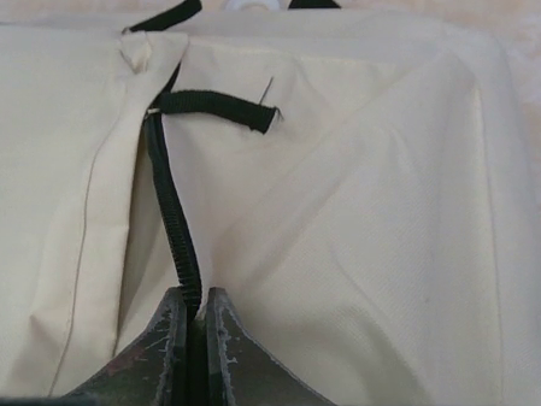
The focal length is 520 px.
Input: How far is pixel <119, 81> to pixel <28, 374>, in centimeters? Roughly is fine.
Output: 13 centimeters
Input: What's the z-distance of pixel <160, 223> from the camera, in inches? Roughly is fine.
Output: 8 inches
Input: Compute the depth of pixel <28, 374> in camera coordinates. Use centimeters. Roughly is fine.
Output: 18 centimeters
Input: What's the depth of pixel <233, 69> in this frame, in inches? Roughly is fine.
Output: 10 inches
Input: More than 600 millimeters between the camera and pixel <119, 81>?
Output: no
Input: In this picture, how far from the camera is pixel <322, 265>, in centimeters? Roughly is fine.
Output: 19 centimeters
